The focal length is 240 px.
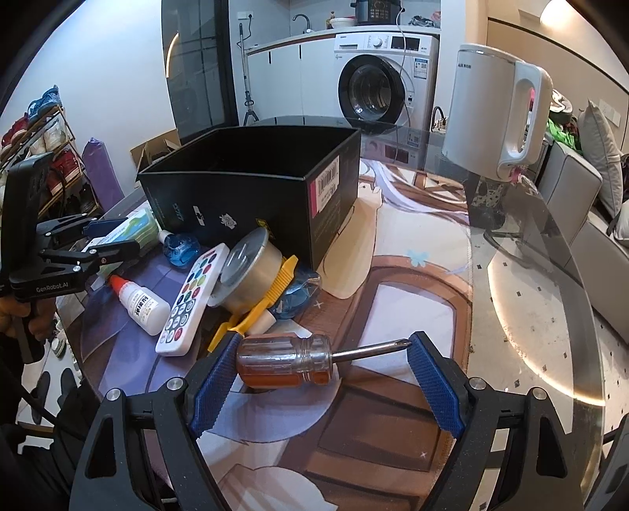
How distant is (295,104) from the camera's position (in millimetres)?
1572

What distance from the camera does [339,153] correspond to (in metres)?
0.15

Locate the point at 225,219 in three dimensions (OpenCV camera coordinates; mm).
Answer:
(-73, -38, 160)

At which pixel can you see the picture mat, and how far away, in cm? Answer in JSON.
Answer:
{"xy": [393, 283], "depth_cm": 16.5}

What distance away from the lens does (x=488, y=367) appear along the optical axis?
1.710 ft

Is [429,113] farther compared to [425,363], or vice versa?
[429,113]

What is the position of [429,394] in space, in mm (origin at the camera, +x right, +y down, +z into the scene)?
(42, 50, 84)

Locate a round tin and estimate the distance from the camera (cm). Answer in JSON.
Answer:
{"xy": [252, 271], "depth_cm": 12.4}

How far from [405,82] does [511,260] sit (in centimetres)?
96.7

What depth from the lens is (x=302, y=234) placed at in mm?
144

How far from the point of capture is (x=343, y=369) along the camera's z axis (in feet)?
0.41

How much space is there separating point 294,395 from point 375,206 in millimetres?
186

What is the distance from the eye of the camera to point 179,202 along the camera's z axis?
16.5 cm

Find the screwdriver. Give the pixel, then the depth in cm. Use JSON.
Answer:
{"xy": [303, 358], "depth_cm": 10.0}

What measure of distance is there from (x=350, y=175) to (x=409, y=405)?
17.6 centimetres

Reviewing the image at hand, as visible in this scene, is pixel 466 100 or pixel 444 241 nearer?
pixel 444 241

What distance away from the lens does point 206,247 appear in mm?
195

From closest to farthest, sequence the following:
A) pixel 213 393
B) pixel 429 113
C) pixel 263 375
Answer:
pixel 213 393 < pixel 263 375 < pixel 429 113

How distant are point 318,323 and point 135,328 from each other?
0.14 metres

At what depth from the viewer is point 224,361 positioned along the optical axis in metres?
0.09

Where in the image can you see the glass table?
(550,315)
